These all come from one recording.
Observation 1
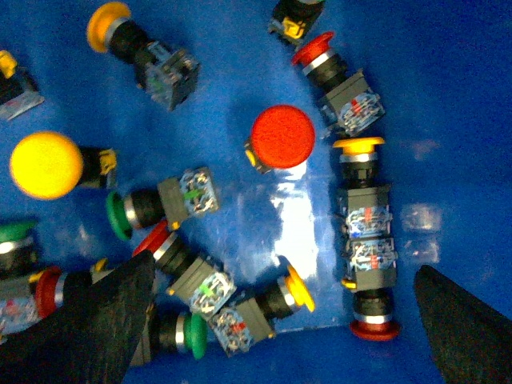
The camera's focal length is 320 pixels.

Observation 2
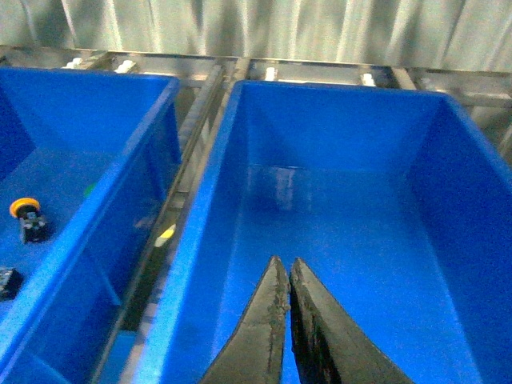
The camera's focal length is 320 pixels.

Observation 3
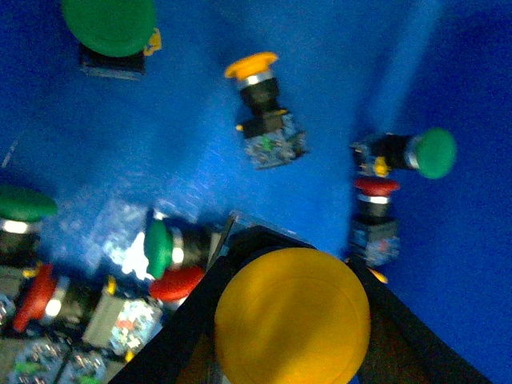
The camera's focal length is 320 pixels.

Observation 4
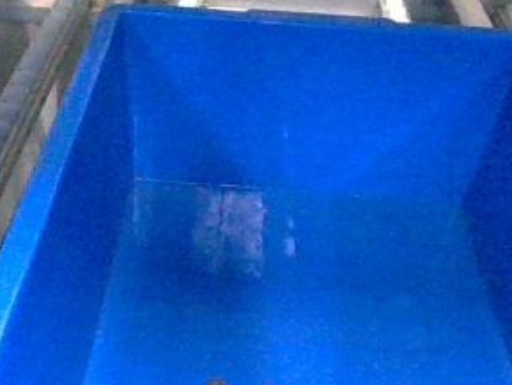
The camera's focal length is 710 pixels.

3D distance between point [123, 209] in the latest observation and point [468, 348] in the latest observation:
32.0 centimetres
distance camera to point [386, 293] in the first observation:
24.4 centimetres
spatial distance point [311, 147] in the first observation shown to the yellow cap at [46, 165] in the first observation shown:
15.1 centimetres
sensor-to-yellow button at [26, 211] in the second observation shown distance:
49.6 centimetres
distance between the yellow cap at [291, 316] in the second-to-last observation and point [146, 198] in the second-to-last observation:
16.1 centimetres
